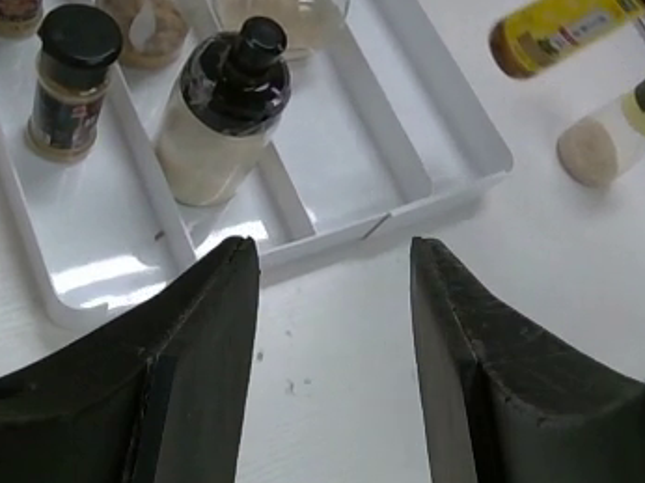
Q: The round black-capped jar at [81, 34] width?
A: 0.036 m
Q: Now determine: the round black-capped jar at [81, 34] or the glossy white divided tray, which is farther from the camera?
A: the glossy white divided tray
